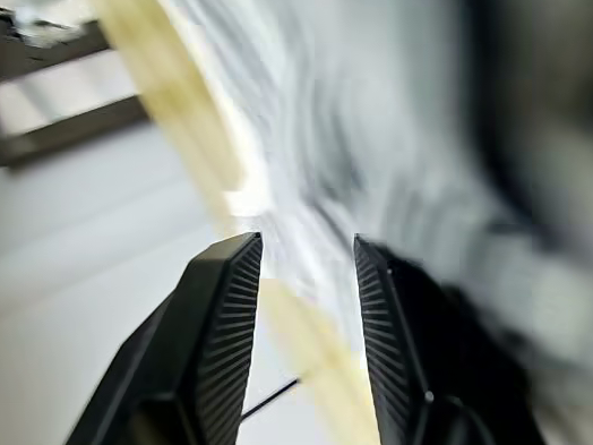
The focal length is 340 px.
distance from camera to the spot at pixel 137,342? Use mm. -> Approximately 62 millimetres.
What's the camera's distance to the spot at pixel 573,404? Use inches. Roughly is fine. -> Approximately 3 inches.
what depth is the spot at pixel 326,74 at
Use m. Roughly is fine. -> Approximately 0.09 metres.
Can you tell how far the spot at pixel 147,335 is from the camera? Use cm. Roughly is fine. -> Approximately 6 centimetres.
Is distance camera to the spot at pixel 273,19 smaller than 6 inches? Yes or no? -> Yes.
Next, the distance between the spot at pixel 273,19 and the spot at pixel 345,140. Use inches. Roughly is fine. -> Approximately 2 inches.
